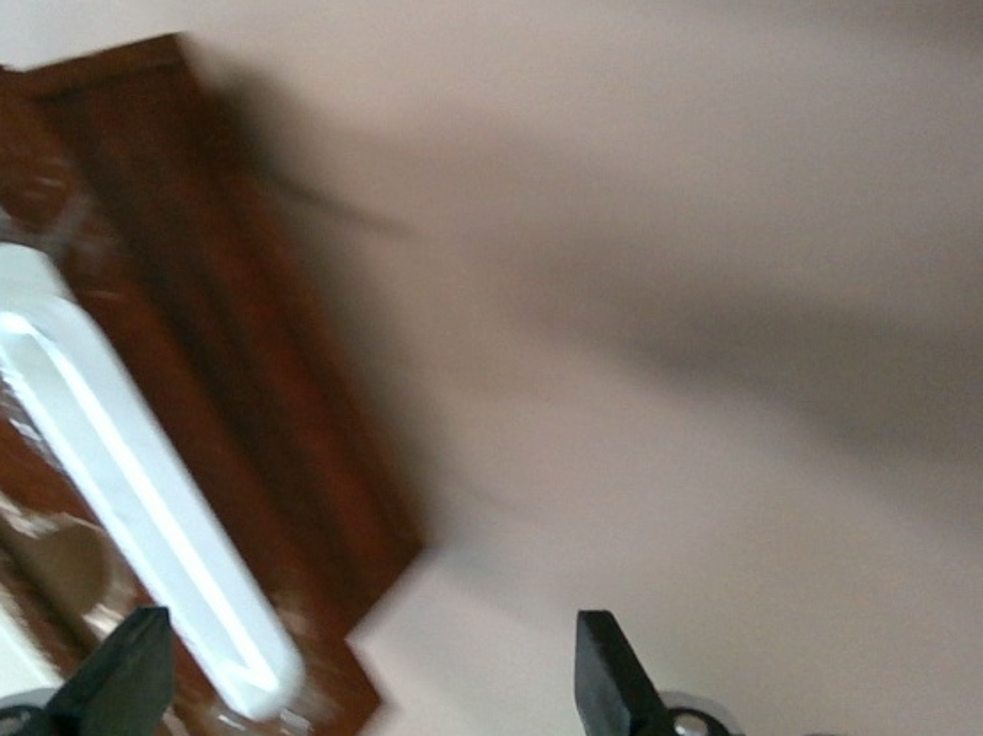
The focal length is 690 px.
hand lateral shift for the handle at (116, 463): left by 4.1 inches
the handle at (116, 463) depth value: 10.4 inches
